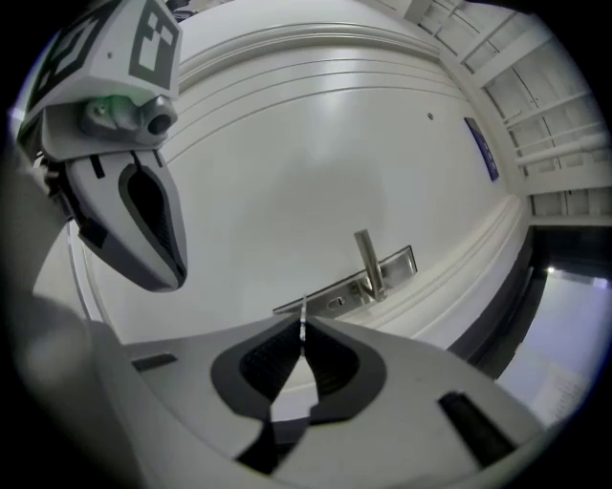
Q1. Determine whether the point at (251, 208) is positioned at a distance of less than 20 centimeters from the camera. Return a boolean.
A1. False

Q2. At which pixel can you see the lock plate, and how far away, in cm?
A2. (385, 271), 28.1 centimeters

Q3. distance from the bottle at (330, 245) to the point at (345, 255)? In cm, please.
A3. I don't see any bottle in this image.

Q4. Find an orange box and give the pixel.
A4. I don't see the orange box anywhere in the frame.

